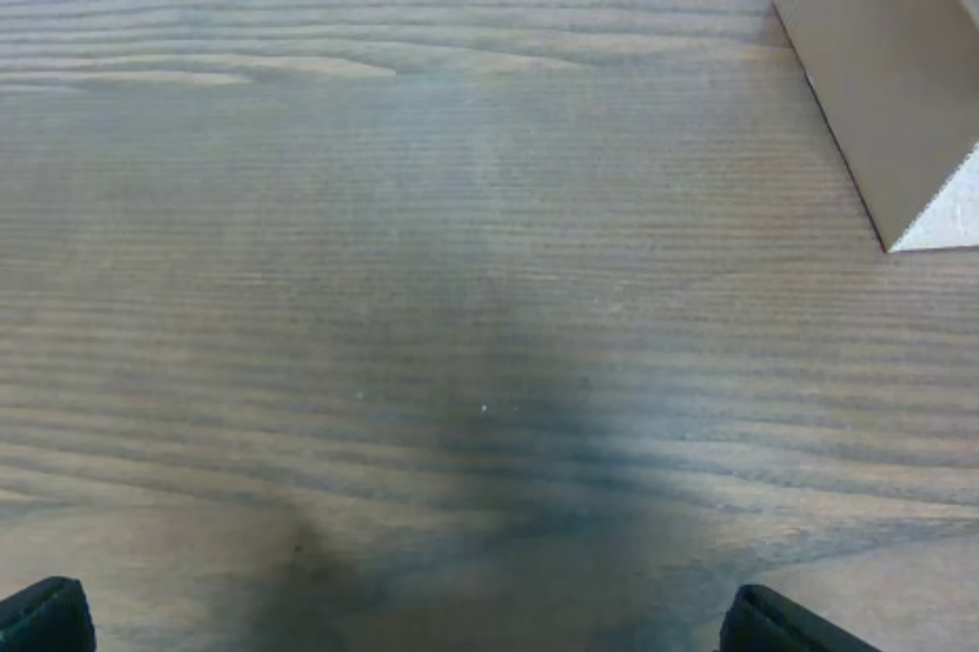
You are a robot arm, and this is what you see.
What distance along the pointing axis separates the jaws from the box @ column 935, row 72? 5.9in
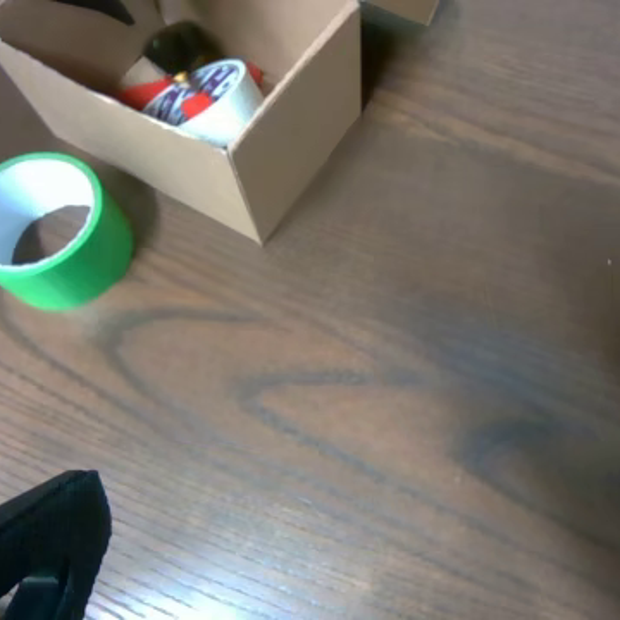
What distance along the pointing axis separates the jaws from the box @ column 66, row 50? 13.7in
